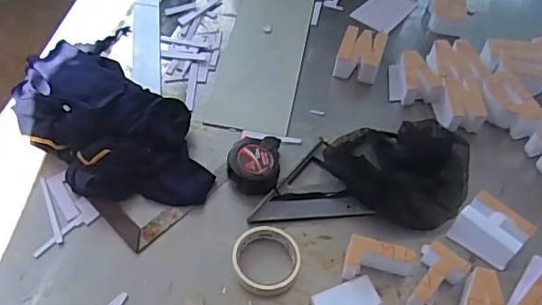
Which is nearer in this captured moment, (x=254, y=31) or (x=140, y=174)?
(x=140, y=174)

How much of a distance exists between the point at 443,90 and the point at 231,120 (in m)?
0.353

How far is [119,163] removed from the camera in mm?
757

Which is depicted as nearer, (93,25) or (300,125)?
(300,125)

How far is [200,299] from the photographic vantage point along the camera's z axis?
677 millimetres

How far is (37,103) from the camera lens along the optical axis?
31.28 inches

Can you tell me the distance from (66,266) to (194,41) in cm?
47.7

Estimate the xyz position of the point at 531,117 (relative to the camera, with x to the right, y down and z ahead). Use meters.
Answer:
(0.405, -0.054, 0.841)

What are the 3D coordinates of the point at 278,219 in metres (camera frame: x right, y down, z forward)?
(0.011, 0.097, 0.754)

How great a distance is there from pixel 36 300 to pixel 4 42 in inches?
70.37

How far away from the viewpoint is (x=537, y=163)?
0.835m

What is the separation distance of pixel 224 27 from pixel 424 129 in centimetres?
42.0

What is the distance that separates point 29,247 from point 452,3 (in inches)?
33.69

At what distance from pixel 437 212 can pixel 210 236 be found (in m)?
0.330

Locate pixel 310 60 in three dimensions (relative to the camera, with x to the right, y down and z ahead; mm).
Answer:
(72, -167, 955)

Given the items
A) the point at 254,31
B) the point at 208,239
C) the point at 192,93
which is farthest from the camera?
the point at 254,31

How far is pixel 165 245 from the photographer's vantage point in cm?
72.0

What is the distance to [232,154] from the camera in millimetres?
777

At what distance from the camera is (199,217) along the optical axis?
0.750 m

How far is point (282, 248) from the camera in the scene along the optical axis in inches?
28.60

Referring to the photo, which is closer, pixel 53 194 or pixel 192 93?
pixel 53 194

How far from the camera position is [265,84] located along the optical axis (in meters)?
0.918

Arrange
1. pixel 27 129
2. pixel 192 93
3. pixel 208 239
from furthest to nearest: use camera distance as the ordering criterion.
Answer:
pixel 192 93 → pixel 27 129 → pixel 208 239
